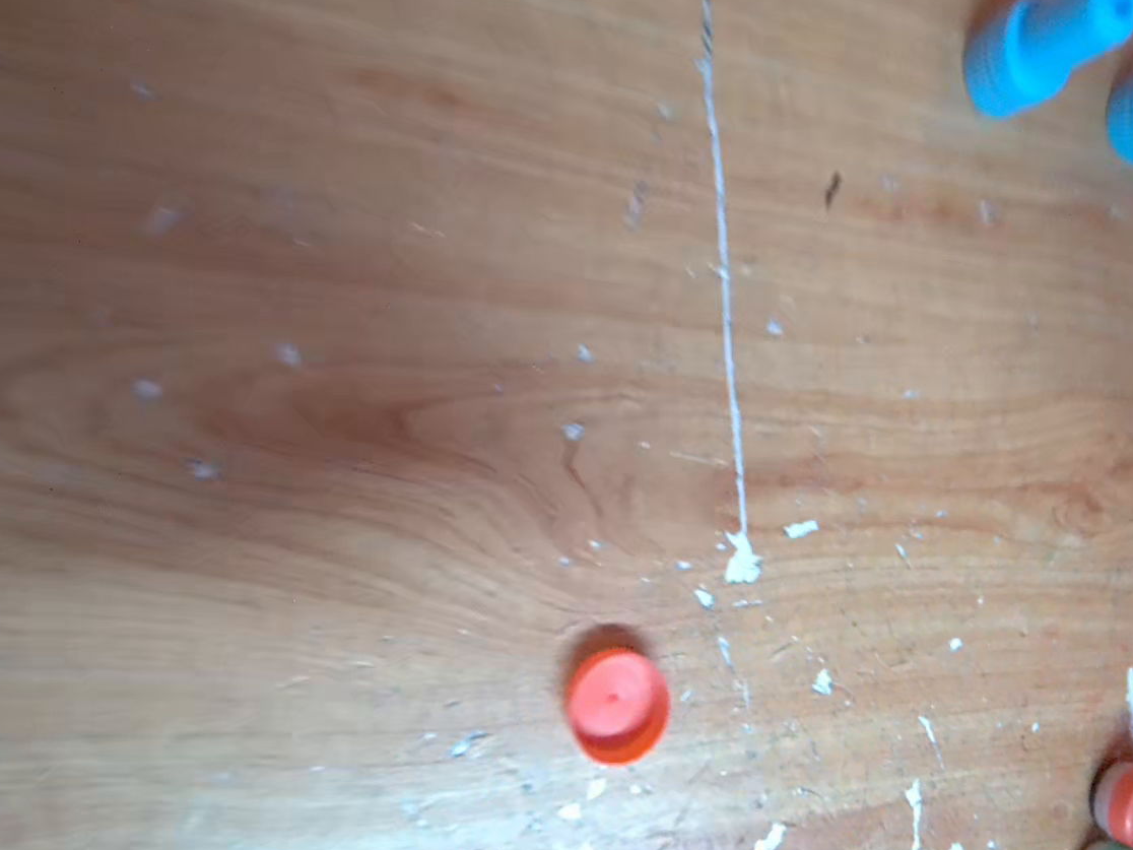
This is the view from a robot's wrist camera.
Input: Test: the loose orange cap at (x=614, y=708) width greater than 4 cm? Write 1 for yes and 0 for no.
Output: 0
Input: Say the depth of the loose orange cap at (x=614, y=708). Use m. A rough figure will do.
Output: 0.17 m
